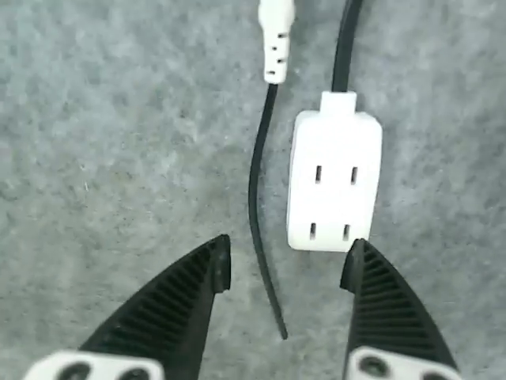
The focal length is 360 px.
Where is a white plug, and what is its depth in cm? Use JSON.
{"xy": [336, 146], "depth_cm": 13.7}
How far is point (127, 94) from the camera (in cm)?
13.8
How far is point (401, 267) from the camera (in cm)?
17.3
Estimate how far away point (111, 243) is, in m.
0.170
